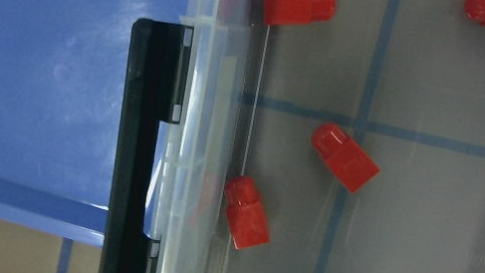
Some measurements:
How far does the camera sit from the red block at 343,154?
[A] 37.0 cm [B] 81.3 cm
[A] 37.0 cm
I'm about to grab the red block at 343,154. How wide is it?
[A] 12.6 cm [B] 4.8 cm [C] 3.0 cm [D] 7.8 cm
[C] 3.0 cm
What is the true length of the red block at 343,154, not its size in pixels?
[A] 5.8 cm [B] 2.7 cm [C] 1.2 cm
[A] 5.8 cm
